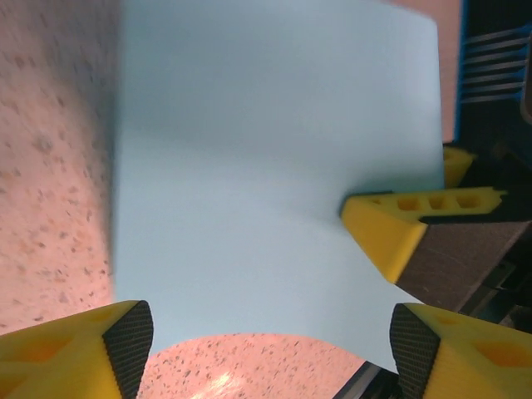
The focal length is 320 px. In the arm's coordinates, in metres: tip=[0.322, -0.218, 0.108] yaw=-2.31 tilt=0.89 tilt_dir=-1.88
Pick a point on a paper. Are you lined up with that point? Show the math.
Paper: at (264, 110)
Spot straight below the gripper: (117, 247)
Error right in the picture ~ 0.050 m
Error up in the picture ~ 0.067 m
Picture right, in the arm's axes = (cos(yaw), sin(yaw)) = (cos(-2.31), sin(-2.31)) = (-0.674, -0.739)
Picture up, in the arm's axes = (-sin(yaw), cos(yaw)) = (0.739, -0.674)
Move = error right * picture right + error up * picture up = 0.050 * (-0.674, -0.739) + 0.067 * (0.739, -0.674) = (0.016, -0.082) m
New position = tip + move = (0.322, -0.218) + (0.016, -0.082) = (0.338, -0.300) m
Distance to move = sqrt(0.016**2 + (-0.082)**2) = 0.084 m
Lined up (within 0.02 m)? 0.084 >= 0.02, so no
